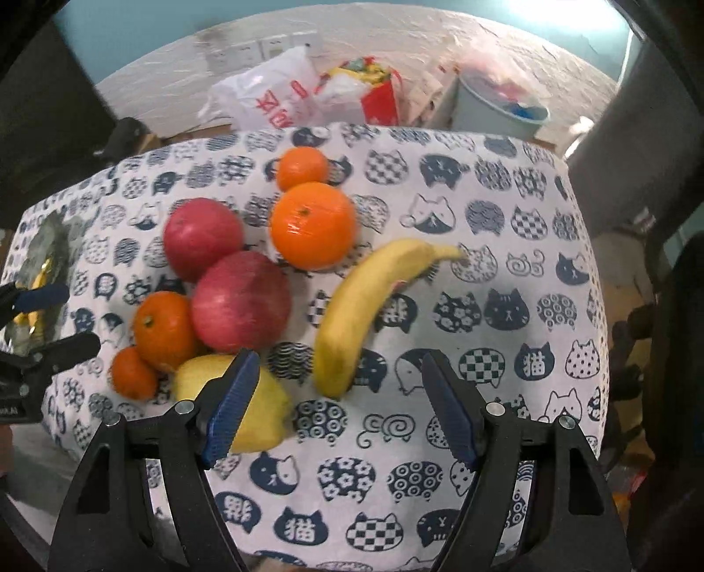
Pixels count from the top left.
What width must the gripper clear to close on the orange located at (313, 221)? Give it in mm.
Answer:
62mm
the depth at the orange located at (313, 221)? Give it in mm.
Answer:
177mm
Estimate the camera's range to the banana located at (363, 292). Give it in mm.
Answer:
184mm
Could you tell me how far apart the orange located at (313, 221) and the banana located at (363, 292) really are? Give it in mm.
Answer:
58mm
